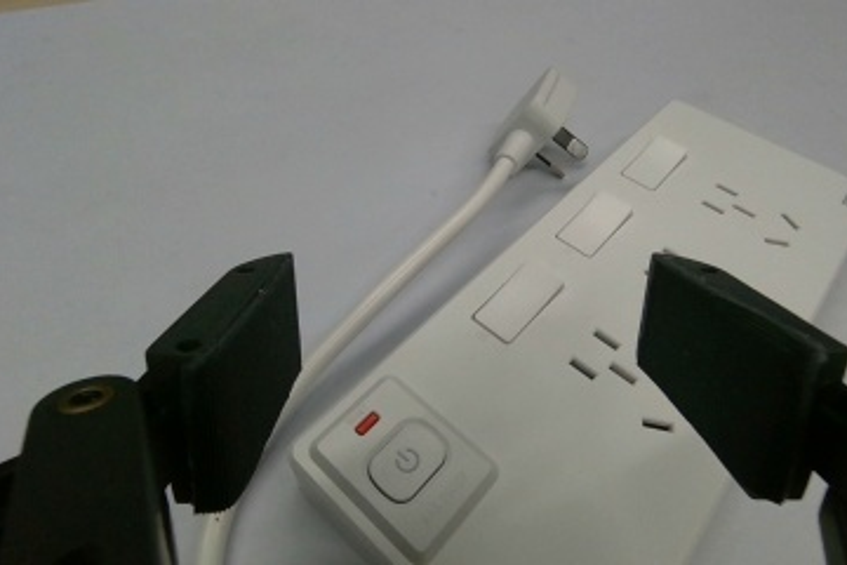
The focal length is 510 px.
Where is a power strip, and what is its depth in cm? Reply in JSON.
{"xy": [509, 453], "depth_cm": 12.7}
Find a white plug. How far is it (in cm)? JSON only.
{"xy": [532, 125], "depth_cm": 20.1}
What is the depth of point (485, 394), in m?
0.136
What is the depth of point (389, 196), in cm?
21.5
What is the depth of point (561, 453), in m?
0.127
